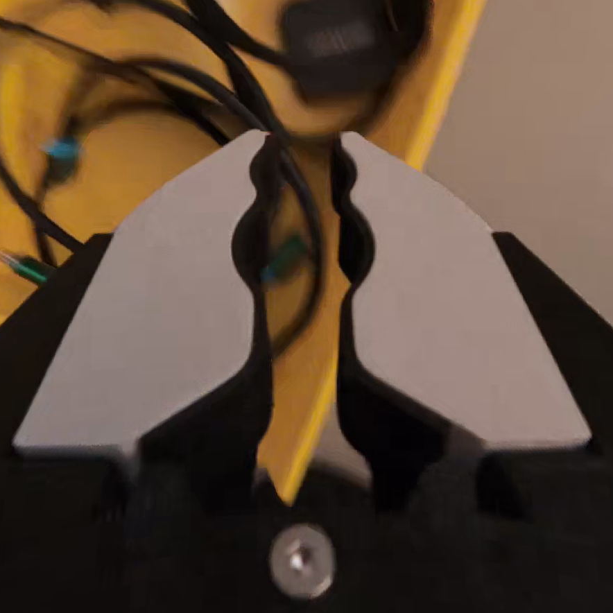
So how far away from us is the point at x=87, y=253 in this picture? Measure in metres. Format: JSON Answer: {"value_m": 0.09}
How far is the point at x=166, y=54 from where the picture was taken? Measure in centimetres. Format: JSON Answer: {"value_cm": 30}
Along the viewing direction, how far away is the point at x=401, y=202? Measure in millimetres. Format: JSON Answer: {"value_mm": 101}
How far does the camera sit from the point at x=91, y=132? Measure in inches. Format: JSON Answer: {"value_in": 12}
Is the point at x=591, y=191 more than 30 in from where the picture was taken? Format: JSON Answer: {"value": false}
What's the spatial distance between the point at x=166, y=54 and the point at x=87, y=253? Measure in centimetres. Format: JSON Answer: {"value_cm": 26}
